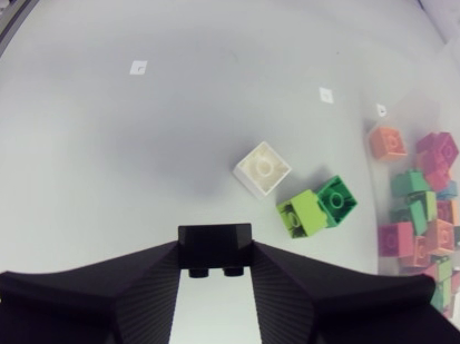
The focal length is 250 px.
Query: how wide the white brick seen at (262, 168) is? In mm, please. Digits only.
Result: 36
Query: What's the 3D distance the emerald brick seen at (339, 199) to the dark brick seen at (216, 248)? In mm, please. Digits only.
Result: 140
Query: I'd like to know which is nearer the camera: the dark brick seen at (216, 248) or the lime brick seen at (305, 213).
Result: dark brick
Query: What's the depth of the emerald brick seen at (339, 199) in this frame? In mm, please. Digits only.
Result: 196
